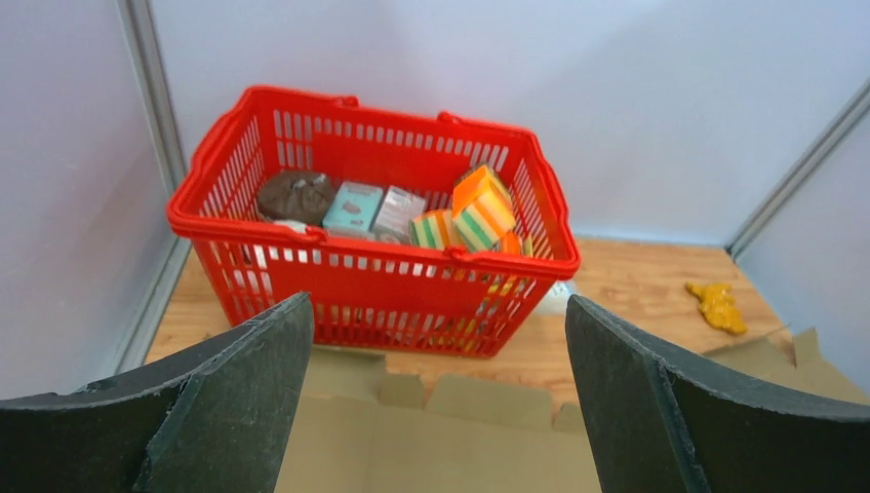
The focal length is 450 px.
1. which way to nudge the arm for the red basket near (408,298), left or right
left
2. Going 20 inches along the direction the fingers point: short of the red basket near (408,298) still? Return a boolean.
false
